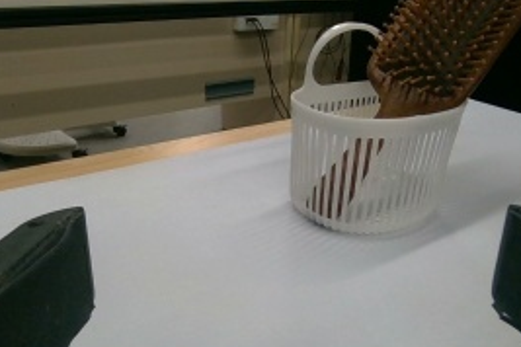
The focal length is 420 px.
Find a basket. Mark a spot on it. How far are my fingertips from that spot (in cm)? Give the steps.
Where the fingertips would meet: at (285, 221), depth: about 11.2 cm
Basket: at (367, 162), depth: about 29.0 cm
Ahead = object depth - fingertip depth = 29.0 - 11.2 = 17.8 cm
Right of the fingertips: about 7.4 cm
Down from the fingertips: about -2.9 cm
Straight-line distance = sqrt(ahead^2 + right^2 + down^2) = sqrt(17.8^2 + 7.4^2 + (-2.9)^2) = 19.5 cm
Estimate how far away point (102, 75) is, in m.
1.36
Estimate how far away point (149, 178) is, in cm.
40.4
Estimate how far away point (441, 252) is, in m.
0.30
